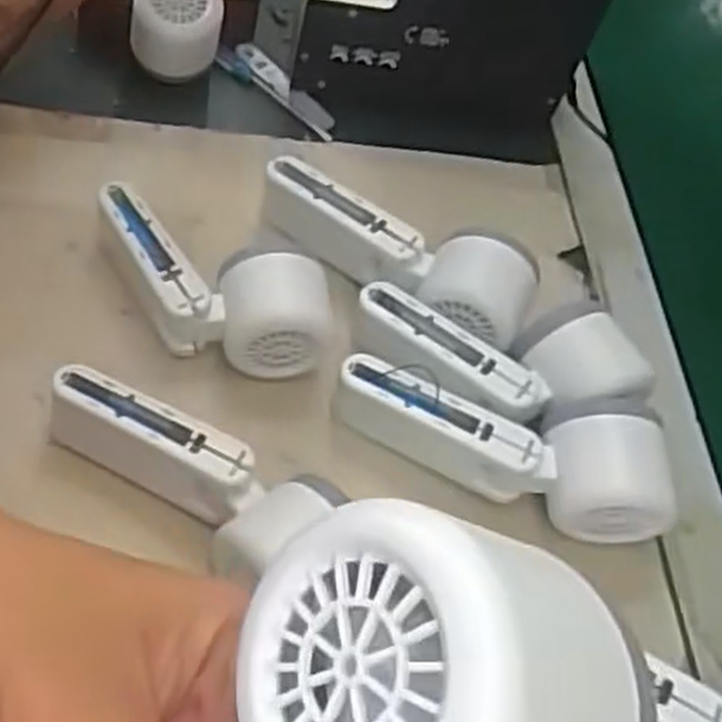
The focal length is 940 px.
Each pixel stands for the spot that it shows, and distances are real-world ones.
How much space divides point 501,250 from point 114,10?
12.59 inches

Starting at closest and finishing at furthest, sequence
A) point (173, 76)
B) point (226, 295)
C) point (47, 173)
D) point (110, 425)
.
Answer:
1. point (110, 425)
2. point (226, 295)
3. point (47, 173)
4. point (173, 76)

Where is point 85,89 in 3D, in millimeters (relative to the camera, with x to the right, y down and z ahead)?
(-188, -186, 607)

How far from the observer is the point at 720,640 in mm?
489

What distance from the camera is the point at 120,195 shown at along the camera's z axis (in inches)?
19.93

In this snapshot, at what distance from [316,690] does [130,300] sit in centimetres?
37.2

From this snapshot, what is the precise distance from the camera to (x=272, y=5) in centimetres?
71.9

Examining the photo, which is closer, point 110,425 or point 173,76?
point 110,425

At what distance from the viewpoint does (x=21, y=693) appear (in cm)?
18.4

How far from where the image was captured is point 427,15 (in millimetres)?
594

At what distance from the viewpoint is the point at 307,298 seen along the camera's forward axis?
47.4 cm

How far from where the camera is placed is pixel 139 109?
60.3 cm

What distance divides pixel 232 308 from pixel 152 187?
135mm

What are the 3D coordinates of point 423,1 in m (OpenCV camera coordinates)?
(0.037, -0.226, 0.585)

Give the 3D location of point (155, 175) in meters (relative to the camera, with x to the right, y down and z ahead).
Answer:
(-0.130, -0.117, 0.569)

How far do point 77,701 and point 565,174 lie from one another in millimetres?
548

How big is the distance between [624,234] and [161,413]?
1.119 ft

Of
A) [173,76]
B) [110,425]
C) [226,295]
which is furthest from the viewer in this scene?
[173,76]

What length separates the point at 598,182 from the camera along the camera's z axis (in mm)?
653

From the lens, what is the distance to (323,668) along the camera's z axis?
167 mm

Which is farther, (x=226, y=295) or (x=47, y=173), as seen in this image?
(x=47, y=173)

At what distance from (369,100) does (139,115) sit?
0.529 feet

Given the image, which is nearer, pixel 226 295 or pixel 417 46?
pixel 226 295
